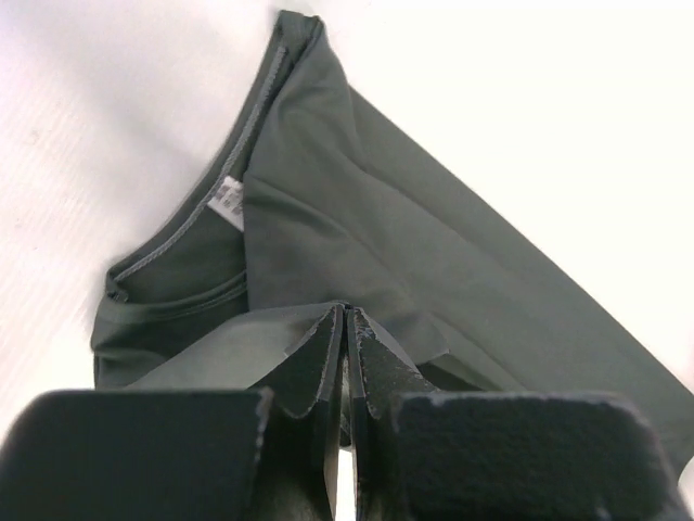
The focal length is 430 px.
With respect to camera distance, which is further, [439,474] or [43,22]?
[43,22]

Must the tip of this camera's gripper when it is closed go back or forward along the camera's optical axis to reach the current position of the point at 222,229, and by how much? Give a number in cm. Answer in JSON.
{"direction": "forward", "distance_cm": 10.3}

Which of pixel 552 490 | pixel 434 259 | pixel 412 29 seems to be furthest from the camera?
pixel 434 259

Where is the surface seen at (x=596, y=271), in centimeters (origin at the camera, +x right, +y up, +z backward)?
(21.7, -0.4, -37.1)

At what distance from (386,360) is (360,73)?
0.220 metres

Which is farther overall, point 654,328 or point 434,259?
point 654,328

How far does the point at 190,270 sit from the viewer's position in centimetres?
25.0

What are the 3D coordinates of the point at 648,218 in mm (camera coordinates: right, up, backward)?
(271, 44, -381)

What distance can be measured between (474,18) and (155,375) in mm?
302

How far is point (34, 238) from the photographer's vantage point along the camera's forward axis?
221mm

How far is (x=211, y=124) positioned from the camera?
0.240 m

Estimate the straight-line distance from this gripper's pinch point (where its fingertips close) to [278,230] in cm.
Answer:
12.5

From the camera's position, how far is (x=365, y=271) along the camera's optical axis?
0.288 metres

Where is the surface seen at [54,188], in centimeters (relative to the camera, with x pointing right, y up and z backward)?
(-15.4, 4.1, -22.0)

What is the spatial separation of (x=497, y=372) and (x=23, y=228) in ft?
1.114

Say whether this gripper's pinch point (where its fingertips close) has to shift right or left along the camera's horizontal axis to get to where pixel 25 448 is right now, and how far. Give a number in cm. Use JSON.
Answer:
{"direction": "left", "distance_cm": 2.2}

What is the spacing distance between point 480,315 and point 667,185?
221mm

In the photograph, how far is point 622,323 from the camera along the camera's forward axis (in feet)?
1.305

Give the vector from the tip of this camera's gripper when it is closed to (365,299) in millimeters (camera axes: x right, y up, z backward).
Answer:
(13, -4, -138)

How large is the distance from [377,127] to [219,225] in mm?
117

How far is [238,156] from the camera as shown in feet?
0.811

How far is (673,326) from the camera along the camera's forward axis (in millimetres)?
427

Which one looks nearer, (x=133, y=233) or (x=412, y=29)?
(x=133, y=233)

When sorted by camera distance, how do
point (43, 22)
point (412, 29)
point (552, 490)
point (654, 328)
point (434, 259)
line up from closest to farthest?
point (552, 490), point (43, 22), point (412, 29), point (434, 259), point (654, 328)

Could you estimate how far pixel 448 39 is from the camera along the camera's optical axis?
0.279 meters

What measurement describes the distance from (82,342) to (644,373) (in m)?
0.491

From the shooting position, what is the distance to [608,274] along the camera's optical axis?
37.7cm
